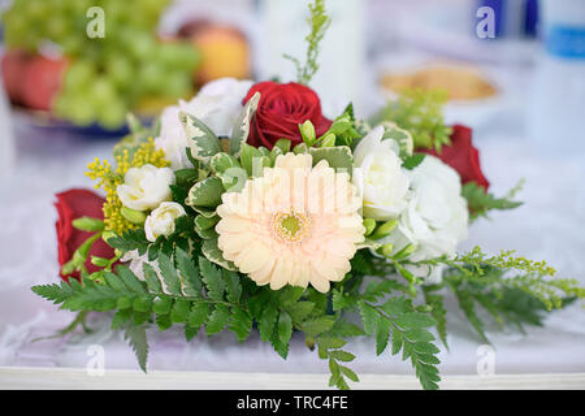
<question>What does the white lisianthus flower located at <432, 212> measure lengthwise? [cm]</question>
<answer>close to 6.0 cm</answer>
<question>Which is closest to the camera between the red apple located at <42, 82> and the white lisianthus flower located at <432, 212>?</question>
<answer>I'd say the white lisianthus flower.</answer>
